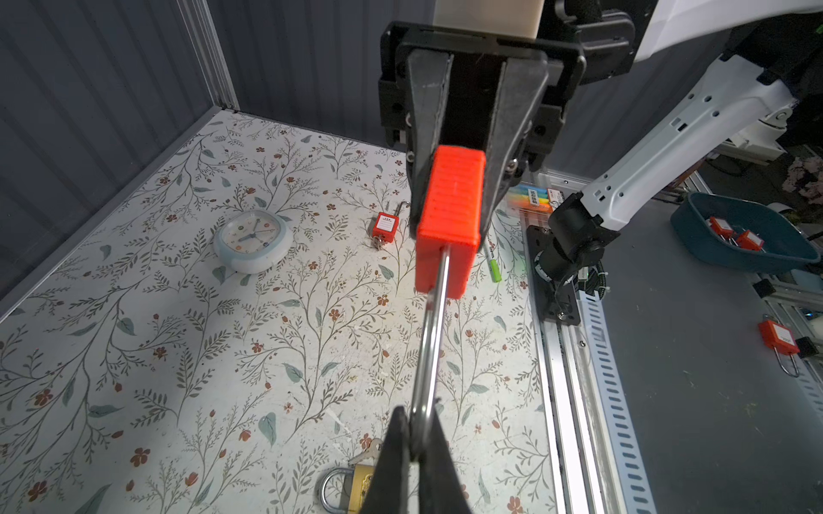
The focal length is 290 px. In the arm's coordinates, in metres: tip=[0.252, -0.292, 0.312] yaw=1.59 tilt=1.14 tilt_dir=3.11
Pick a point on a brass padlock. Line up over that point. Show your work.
Brass padlock: pixel (361, 473)
Spot straight below the gripper: (409, 424)
Gap right in the image ~ -0.020 m
Gap up in the image ~ 0.004 m
Image right, in the arm's axes = (cos(yaw), sin(yaw)) = (cos(1.59), sin(1.59)) = (-0.019, 1.000)
Image up, in the arm's axes = (-sin(yaw), cos(yaw)) = (-1.000, -0.019)
Move = gap right * image right + gap up * image up = -0.020 * (-0.019, 1.000) + 0.004 * (-1.000, -0.019) = (-0.004, -0.020) m
Goal = tip + move = (0.252, -0.292) + (-0.004, -0.020) = (0.248, -0.312) m
Distance to move = sqrt((-0.004)**2 + (-0.020)**2) = 0.02040 m
Lined up already (within 0.02 m)? 0.02040 >= 0.02, so no
